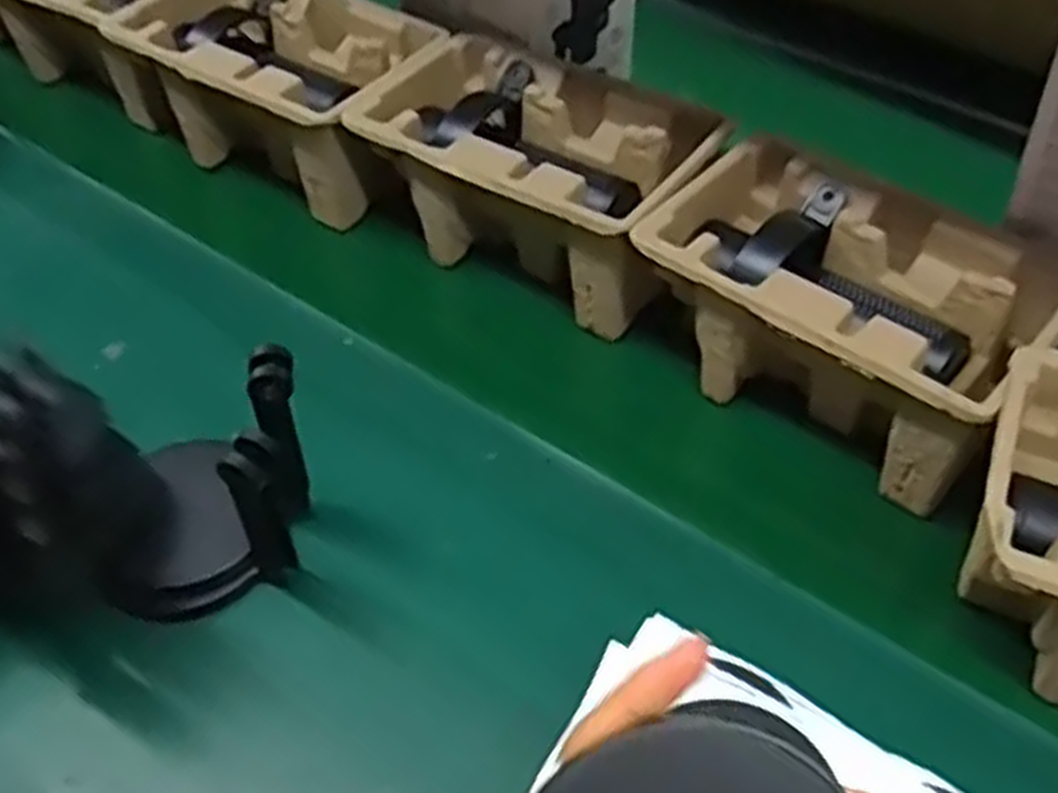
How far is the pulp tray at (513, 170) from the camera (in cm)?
73.6
